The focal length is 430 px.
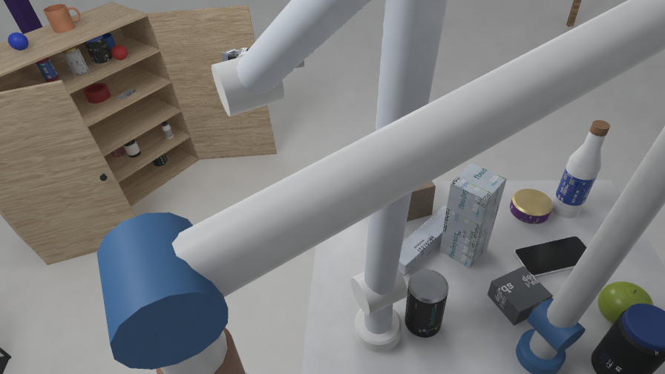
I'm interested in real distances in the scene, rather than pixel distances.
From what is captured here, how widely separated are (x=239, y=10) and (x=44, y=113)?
35.09 inches

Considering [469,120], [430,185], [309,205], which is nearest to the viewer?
[309,205]

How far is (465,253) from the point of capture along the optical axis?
33.96 inches

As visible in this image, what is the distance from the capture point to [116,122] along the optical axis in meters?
2.205

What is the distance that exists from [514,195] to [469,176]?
0.811 ft

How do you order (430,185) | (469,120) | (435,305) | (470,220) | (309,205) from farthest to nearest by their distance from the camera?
(430,185)
(470,220)
(435,305)
(469,120)
(309,205)

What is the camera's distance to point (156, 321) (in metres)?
0.198

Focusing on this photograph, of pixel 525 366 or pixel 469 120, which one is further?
pixel 525 366

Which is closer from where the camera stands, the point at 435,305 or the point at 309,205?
the point at 309,205

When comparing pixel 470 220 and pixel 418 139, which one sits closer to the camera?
pixel 418 139

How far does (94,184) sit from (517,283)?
1670 mm

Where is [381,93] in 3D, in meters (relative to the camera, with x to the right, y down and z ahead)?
(0.046, -0.087, 0.403)

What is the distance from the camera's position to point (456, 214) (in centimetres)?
81.9

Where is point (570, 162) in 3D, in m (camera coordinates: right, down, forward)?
(0.490, -0.051, 0.892)

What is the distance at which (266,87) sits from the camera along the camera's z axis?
1.615 feet

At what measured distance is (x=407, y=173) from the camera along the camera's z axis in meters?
0.237

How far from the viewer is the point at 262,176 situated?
2.344m

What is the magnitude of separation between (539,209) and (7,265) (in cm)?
224.3

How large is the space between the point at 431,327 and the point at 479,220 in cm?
20.9

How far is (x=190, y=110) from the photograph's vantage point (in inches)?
89.17

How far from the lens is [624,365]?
2.132 feet

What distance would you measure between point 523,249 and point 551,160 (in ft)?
5.286

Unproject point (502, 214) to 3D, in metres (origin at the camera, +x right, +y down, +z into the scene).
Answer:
(0.387, 0.062, 0.984)
